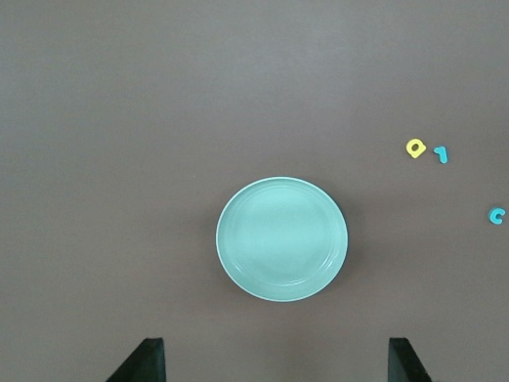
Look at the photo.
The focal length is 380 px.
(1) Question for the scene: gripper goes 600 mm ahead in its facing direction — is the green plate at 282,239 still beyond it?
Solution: No
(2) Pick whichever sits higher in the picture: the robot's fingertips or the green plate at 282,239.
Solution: The green plate at 282,239
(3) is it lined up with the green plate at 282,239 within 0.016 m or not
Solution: No
